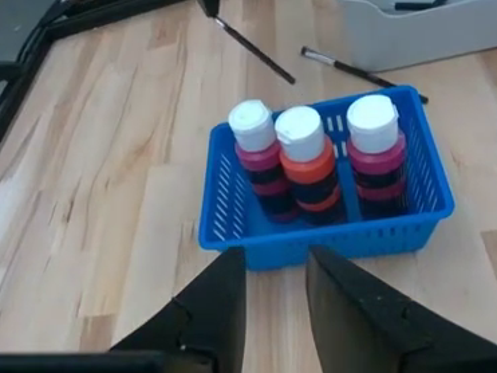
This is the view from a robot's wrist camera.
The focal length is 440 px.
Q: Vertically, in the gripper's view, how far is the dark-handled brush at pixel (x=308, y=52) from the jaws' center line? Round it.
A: 0.03 meters up.
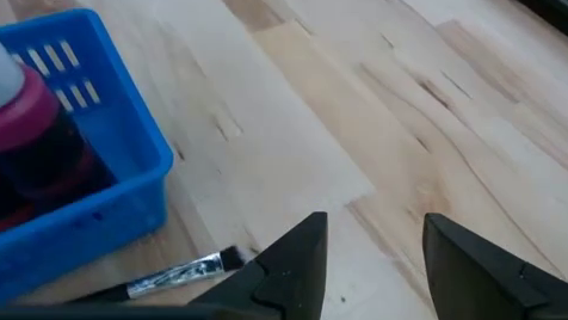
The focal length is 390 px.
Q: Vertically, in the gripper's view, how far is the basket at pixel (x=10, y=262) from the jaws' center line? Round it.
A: 0.03 meters down.
